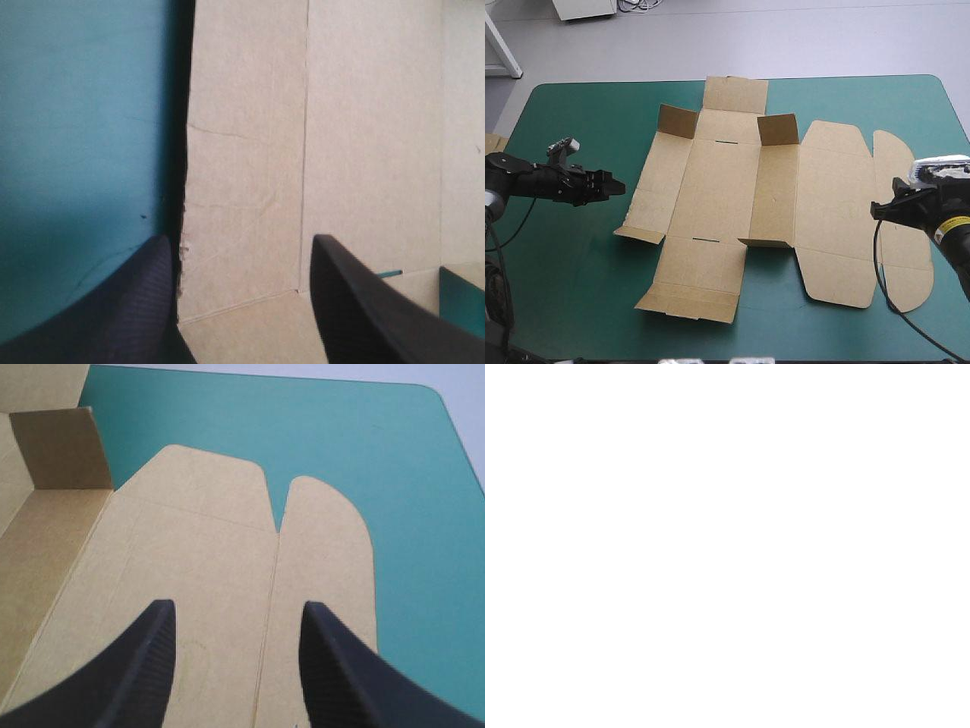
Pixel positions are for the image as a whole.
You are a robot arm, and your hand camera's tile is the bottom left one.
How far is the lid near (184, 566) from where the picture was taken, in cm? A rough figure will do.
43 cm, roughly.
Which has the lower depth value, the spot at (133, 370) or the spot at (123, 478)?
The spot at (123, 478) is the nearer one.
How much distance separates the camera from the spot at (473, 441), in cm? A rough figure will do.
57 cm, roughly.
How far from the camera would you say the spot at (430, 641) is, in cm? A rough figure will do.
About 40 cm.
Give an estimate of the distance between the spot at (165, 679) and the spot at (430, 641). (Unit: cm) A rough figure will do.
Around 35 cm, point to point.
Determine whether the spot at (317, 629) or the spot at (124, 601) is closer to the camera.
The spot at (317, 629).
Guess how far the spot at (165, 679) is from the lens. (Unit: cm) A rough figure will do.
The depth is 11 cm.
